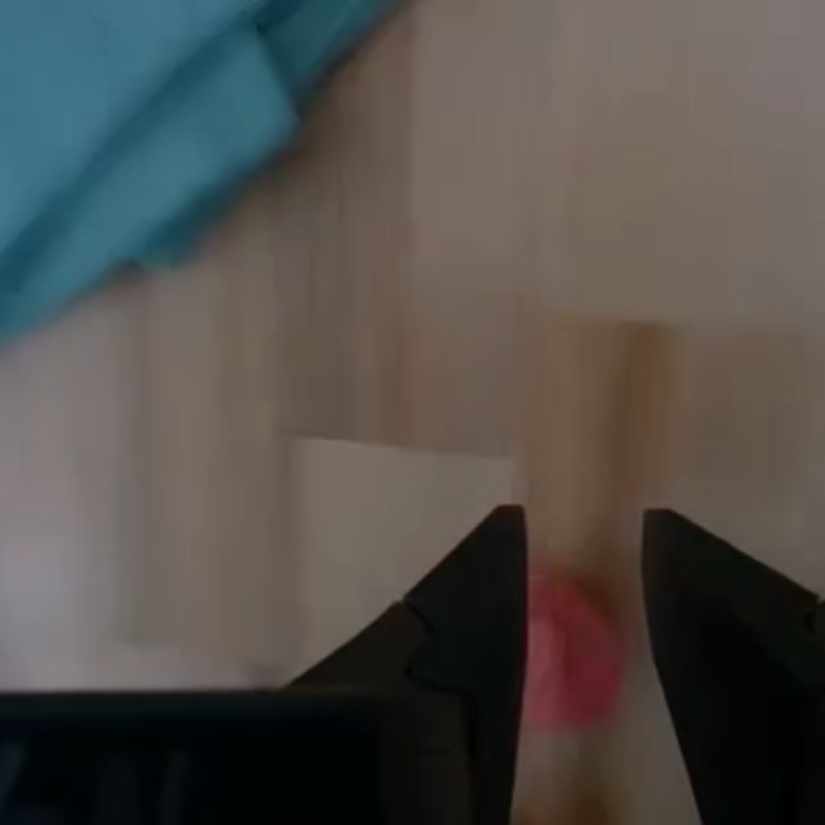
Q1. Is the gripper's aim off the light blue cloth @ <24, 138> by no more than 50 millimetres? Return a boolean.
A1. false

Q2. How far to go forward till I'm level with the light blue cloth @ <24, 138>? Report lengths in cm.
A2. approximately 2.1 centimetres

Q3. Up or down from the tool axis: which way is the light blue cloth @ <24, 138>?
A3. up

